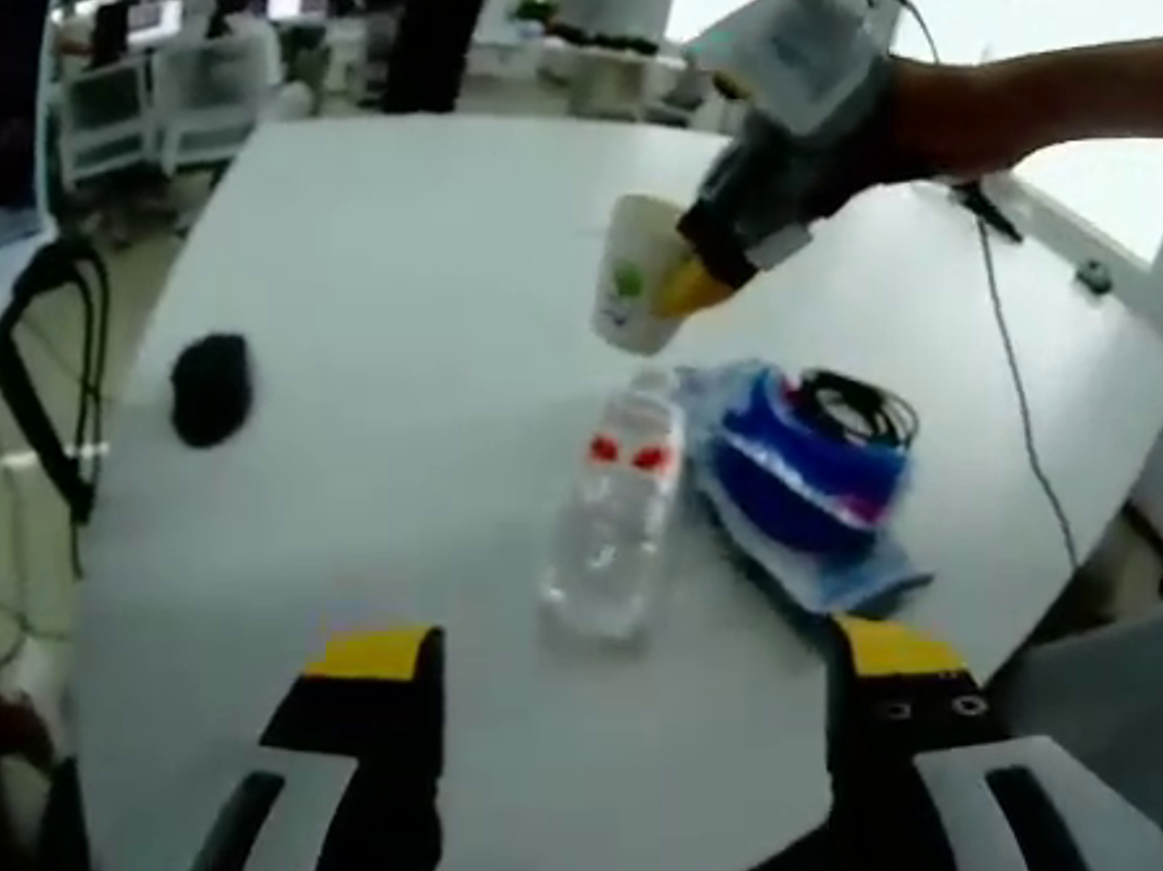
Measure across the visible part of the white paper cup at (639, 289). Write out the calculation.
True span ≈ 9.0 cm
Edge pixels: (631, 350), (653, 197)
Span in the image = sqrt((653 - 631)^2 + (350 - 197)^2) = 155 px
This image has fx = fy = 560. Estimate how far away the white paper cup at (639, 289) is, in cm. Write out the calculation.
Depth = focal length * true span / span in the image = 560 * 9.0 / 155 = 32.5 cm
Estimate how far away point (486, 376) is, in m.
0.38
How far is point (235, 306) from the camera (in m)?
0.38
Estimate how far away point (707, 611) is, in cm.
27.2
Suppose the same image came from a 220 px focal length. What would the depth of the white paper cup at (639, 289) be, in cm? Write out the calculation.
Depth = focal length * true span / span in the image = 220 * 9.0 / 155 = 12.8 cm
